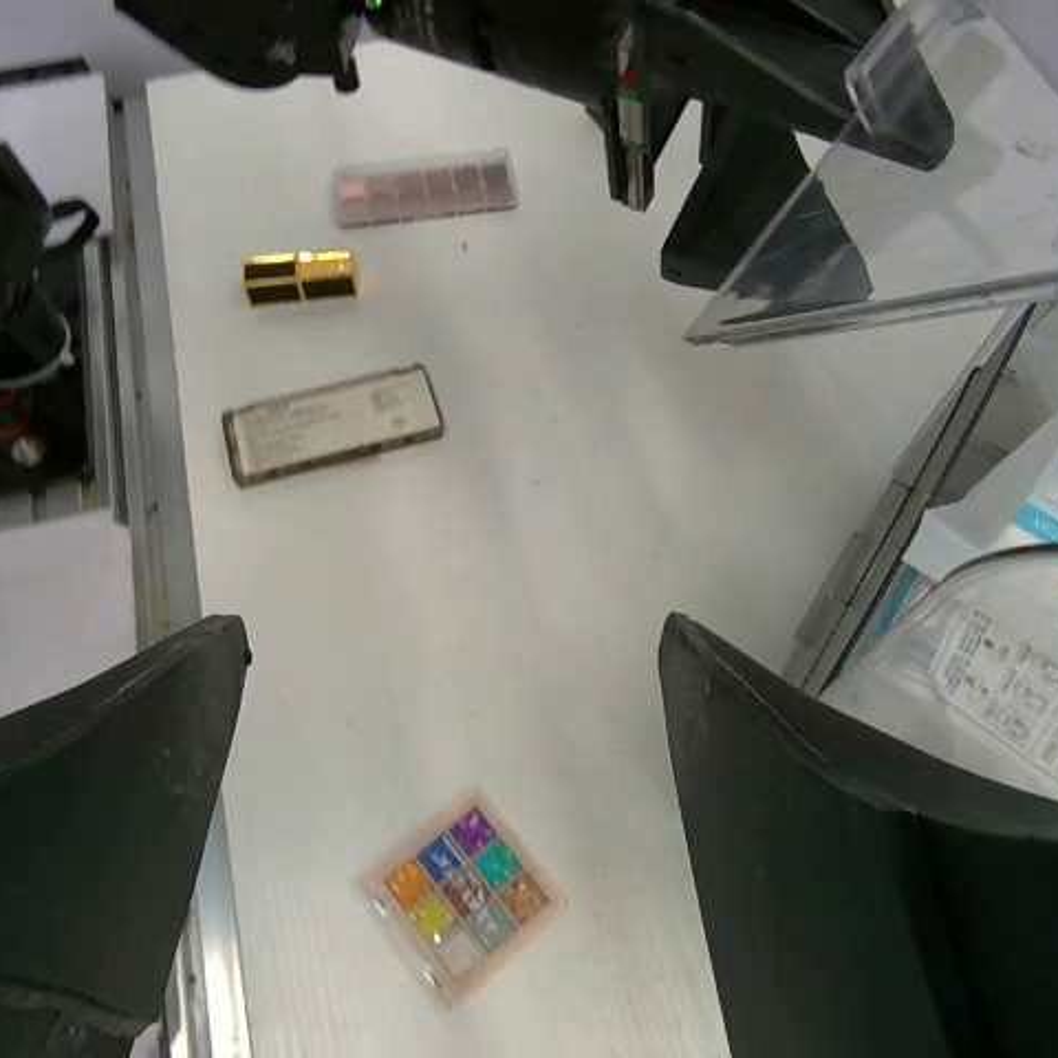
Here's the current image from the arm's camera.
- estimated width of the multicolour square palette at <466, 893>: 6.8 centimeters
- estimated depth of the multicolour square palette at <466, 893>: 40.6 centimeters
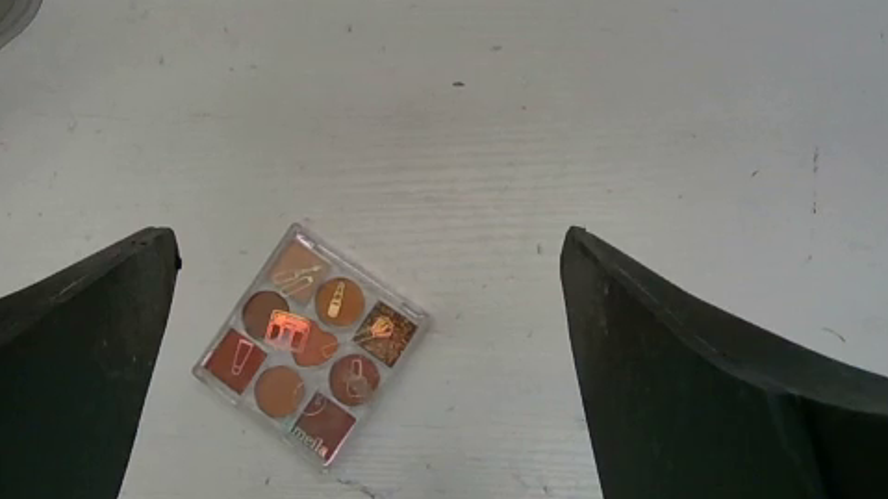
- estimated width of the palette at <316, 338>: 6.5 centimeters
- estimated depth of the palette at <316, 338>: 28.2 centimeters
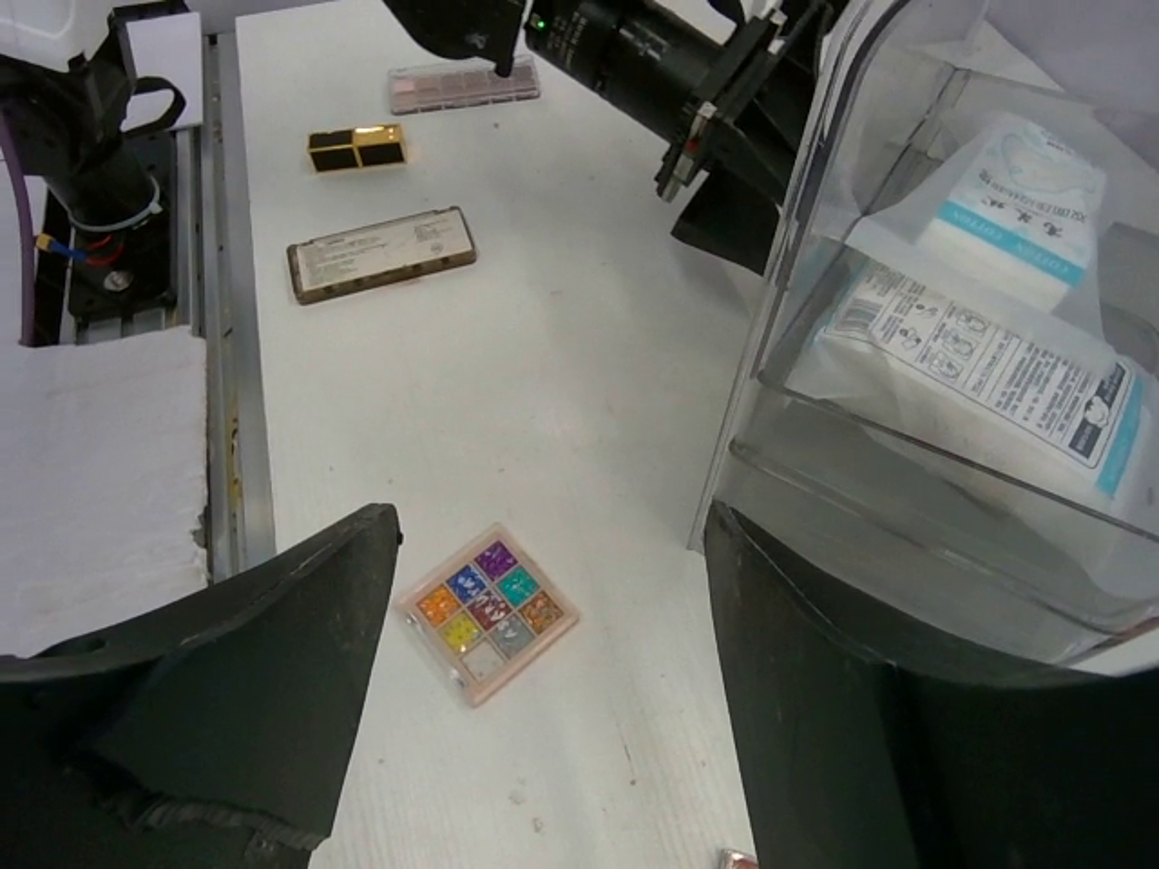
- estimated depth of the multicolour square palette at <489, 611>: 37.3 centimeters
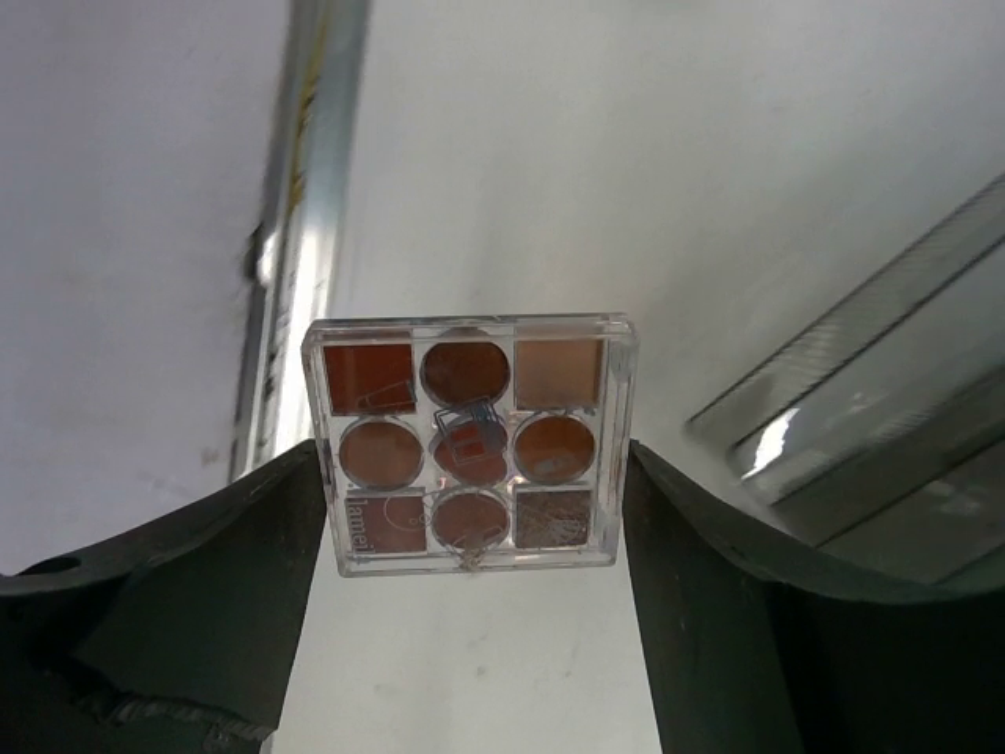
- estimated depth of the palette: 13.3 centimeters
